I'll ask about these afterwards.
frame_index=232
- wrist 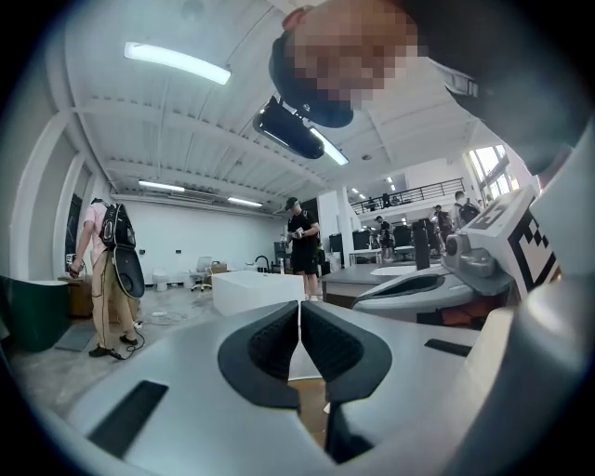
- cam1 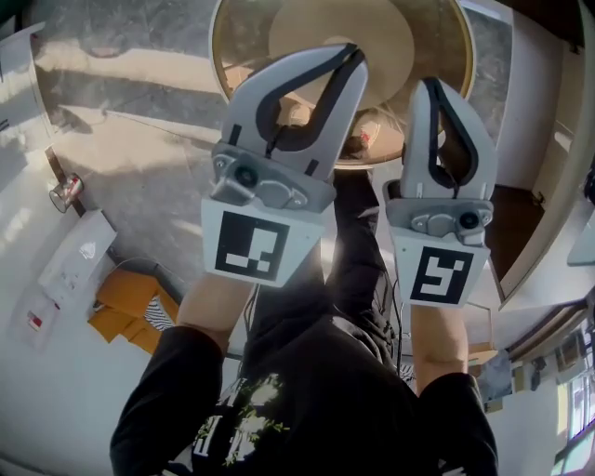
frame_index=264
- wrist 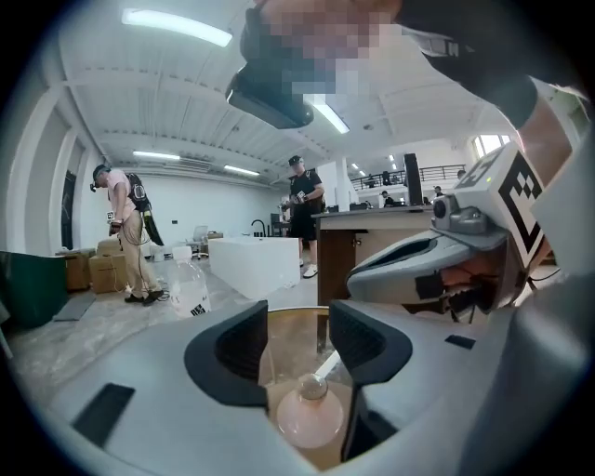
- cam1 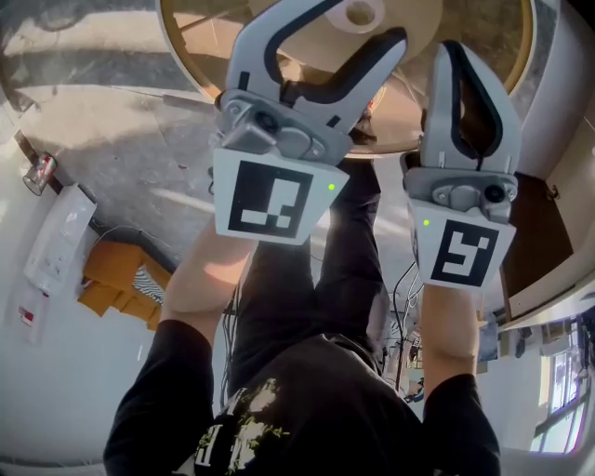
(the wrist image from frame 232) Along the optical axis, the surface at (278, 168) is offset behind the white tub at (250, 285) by 2.04 metres.
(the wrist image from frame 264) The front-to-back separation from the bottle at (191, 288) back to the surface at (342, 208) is 3.71 metres.
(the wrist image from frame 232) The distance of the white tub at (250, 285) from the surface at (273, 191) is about 4.06 metres.
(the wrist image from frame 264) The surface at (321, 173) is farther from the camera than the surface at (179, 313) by 4.35 metres.
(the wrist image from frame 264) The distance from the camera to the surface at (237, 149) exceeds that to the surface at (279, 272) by 1.87 metres.
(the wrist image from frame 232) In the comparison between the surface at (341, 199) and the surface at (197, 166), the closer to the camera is the surface at (197, 166).
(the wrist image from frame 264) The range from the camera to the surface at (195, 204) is 4.19 metres.
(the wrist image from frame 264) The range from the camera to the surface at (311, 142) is 3.40 metres.
